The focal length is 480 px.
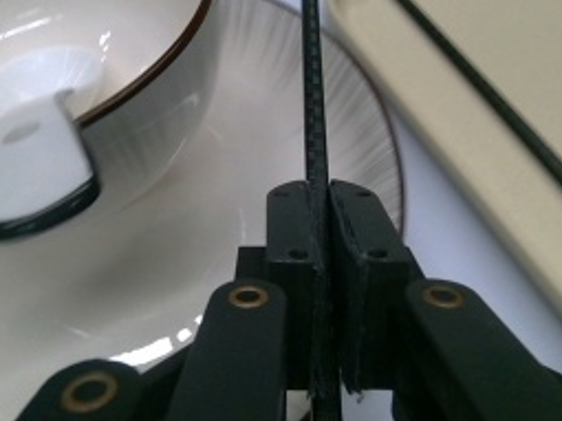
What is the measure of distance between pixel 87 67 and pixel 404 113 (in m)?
0.112

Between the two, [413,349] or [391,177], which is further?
[391,177]

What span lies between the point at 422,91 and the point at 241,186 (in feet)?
0.262

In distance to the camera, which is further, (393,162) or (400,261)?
(393,162)

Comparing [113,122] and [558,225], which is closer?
[113,122]

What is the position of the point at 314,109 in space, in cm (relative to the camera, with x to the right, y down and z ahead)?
(0.8, -2.3, 10.9)

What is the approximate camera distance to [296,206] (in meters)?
0.095

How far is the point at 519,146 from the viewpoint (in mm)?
169

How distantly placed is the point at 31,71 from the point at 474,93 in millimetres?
160

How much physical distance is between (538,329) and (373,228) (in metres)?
0.086

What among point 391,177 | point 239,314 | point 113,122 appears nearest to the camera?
point 239,314

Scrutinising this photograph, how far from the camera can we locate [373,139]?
0.470ft

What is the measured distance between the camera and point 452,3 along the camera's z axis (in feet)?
0.677

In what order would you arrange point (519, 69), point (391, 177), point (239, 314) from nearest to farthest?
point (239, 314) < point (391, 177) < point (519, 69)

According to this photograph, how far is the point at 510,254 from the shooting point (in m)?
0.152

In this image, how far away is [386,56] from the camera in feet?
0.631

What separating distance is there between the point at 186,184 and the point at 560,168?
0.416 ft

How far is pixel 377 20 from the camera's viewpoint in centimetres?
20.2

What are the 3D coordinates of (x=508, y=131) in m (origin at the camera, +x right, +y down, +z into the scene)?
(0.082, -0.029, 0.172)

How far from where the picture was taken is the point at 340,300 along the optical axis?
0.085 metres

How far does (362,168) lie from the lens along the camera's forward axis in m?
0.146

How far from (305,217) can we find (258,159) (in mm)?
79

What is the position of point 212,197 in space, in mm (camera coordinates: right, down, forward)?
(-23, -5, 160)
